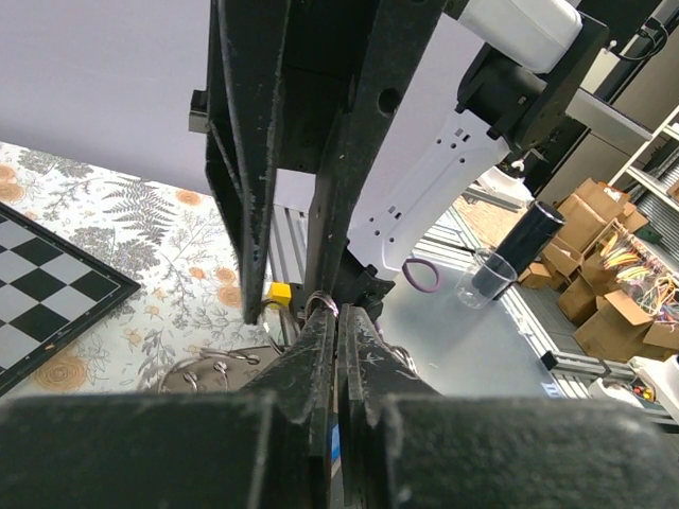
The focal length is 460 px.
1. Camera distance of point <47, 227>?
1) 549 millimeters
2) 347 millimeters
1)
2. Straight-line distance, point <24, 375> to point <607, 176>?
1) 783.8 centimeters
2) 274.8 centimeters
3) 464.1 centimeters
3)
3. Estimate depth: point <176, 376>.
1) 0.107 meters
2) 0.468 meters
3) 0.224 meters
2)
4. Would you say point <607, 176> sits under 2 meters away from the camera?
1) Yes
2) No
2)
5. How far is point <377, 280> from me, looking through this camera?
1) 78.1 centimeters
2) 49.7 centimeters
2)
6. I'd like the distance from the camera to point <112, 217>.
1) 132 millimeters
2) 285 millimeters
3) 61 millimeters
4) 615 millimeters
4)
